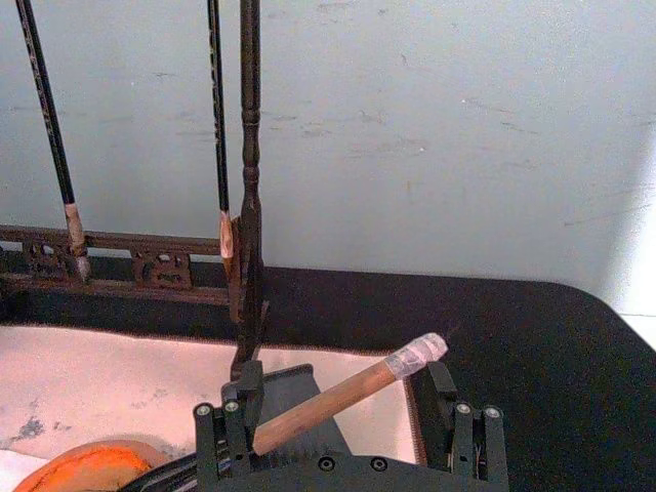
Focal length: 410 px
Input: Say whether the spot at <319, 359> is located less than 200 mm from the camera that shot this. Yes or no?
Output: No
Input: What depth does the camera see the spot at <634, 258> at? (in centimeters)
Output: 48 cm.
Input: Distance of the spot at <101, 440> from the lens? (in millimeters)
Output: Roughly 272 mm from the viewpoint.
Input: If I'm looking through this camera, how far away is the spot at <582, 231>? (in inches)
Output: The spot at <582, 231> sits about 19 in away.
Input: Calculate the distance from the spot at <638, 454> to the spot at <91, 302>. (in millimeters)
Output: 479 mm
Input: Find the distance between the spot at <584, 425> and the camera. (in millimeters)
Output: Around 299 mm.
